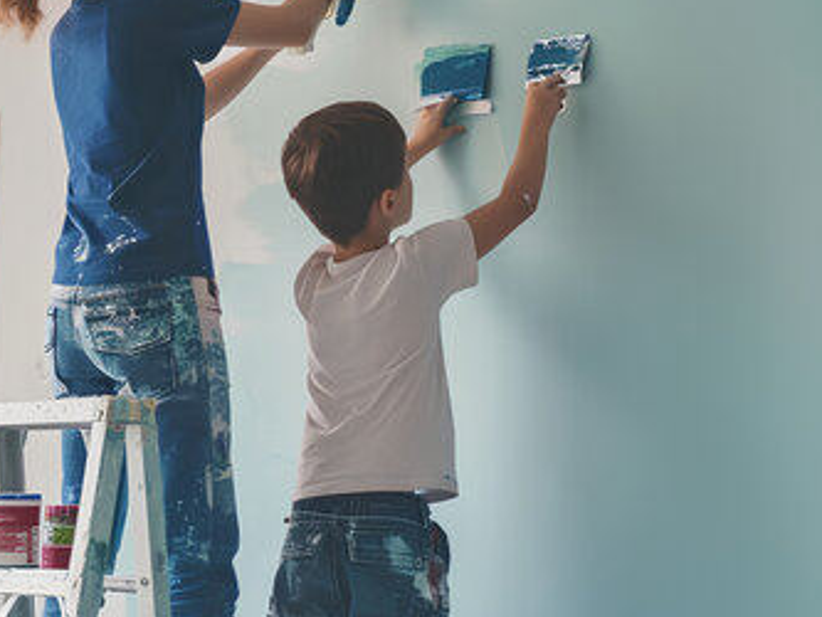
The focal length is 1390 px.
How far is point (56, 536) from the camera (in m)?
1.702
